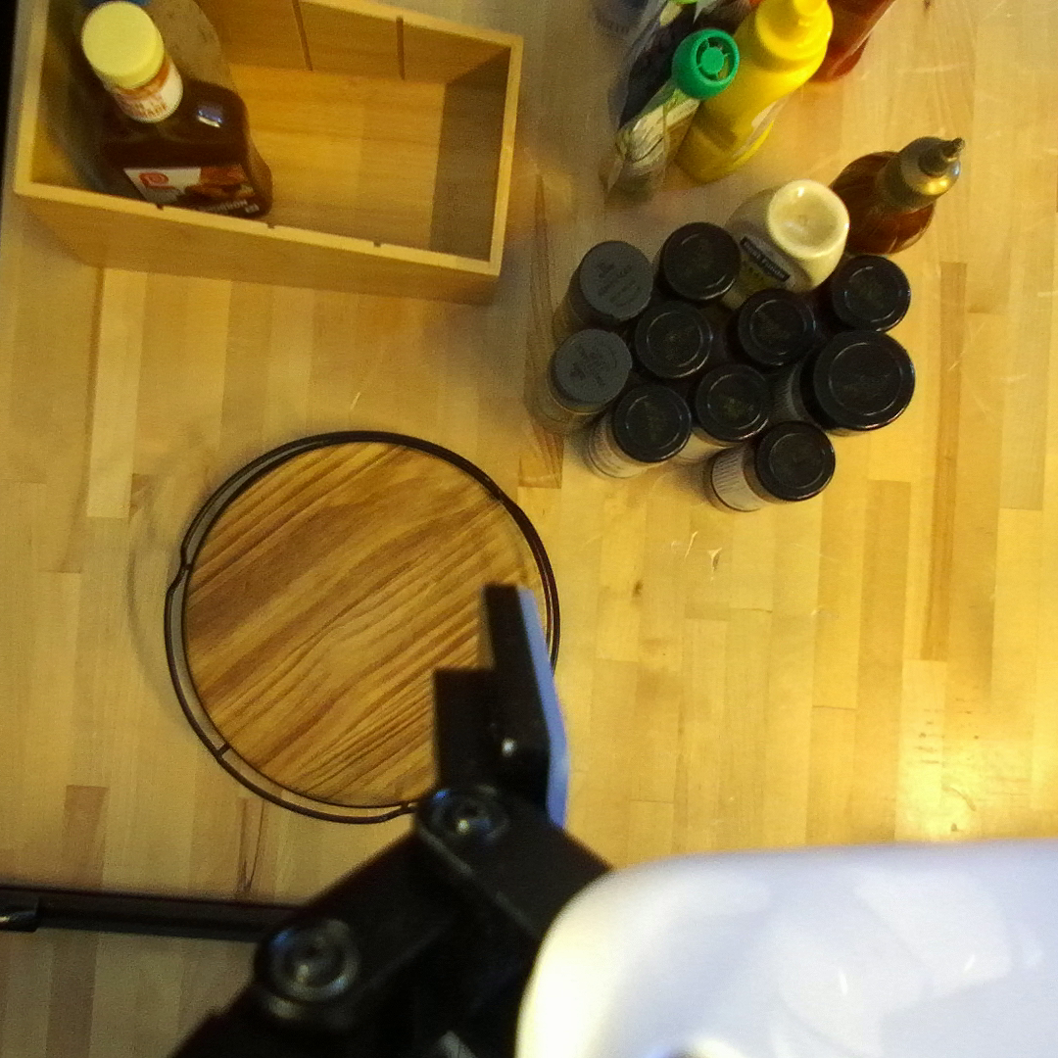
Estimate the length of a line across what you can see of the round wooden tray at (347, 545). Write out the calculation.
Real size: about 24.5 cm
Opposite edges: (216, 756), (478, 469)
Size in the image = sqrt((478 - 216)^2 + (756 - 469)^2) = 389 px
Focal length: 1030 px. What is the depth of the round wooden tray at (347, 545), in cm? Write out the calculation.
Depth = focal length * real size / size in the image = 1030 * 24.5 / 389 = 64.9 cm
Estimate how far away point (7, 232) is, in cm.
67.6
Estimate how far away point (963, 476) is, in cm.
66.7
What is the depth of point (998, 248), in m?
0.669
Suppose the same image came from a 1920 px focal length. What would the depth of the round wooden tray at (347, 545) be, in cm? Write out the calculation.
Depth = focal length * real size / size in the image = 1920 * 24.5 / 389 = 120.9 cm
